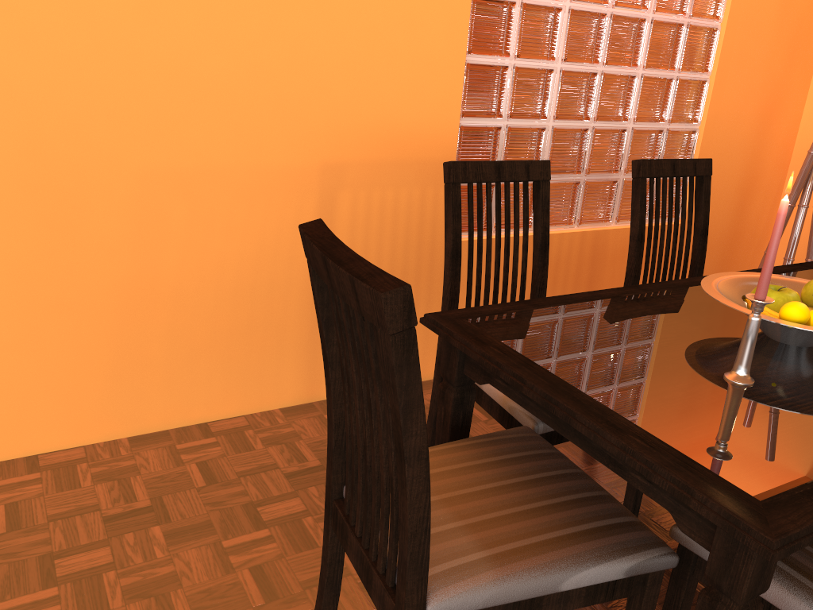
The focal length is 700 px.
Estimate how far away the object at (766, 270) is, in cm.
103.5
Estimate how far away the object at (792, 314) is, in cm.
118.4
